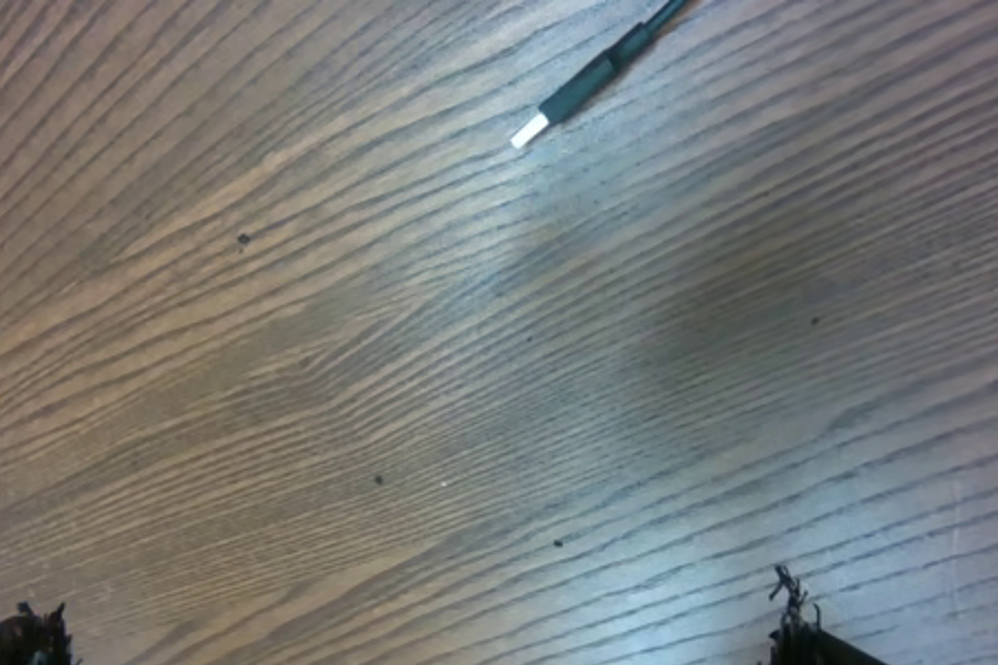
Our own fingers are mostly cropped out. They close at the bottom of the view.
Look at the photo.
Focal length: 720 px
hand move to the silver-tipped plug seen at x=572, y=100: Right 4.6 cm, up 6.2 cm, forward 17.1 cm.
